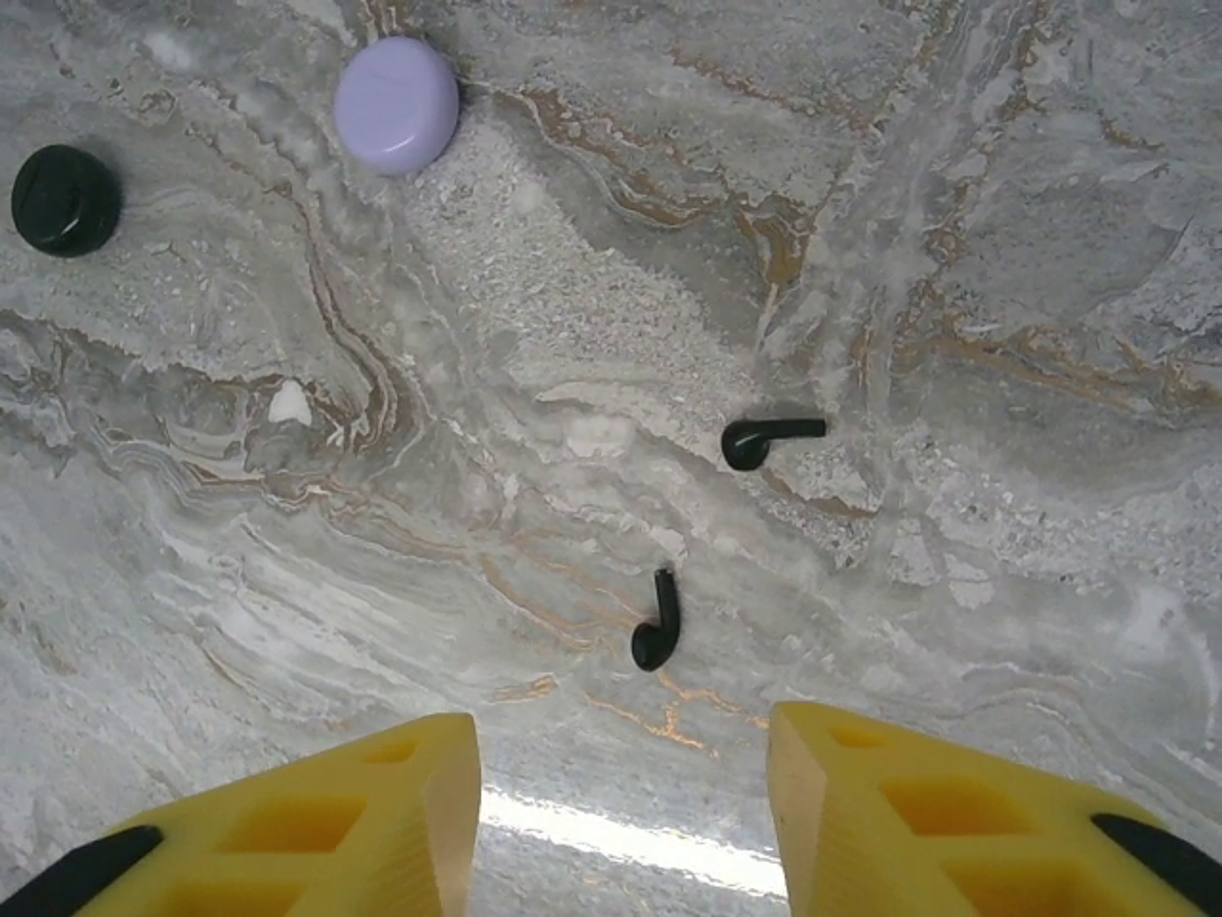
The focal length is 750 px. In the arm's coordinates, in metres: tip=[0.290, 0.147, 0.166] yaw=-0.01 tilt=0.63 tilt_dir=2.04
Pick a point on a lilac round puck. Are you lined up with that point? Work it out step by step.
Lilac round puck: pixel (396, 96)
Going straight down, the gripper lands at: (775, 618)
Offset right in the picture ≈ -0.124 m
Offset up in the picture ≈ 0.189 m
Picture right, in the arm's axes = (cos(yaw), sin(yaw)) = (cos(-0.01), sin(-0.01)) = (1.000, -0.010)
Picture up, in the arm's axes = (-sin(yaw), cos(yaw)) = (0.010, 1.000)
Move = offset right × picture right + offset up × picture up = -0.124 × (1.000, -0.010) + 0.189 × (0.010, 1.000) = (-0.122, 0.190) m
New position = tip + move = (0.290, 0.147) + (-0.122, 0.190) = (0.168, 0.337) m
Distance to move = √((-0.122)² + 0.190²) = 0.226 m
Lined up (within 0.02 m)? 0.226 ≥ 0.02, so no
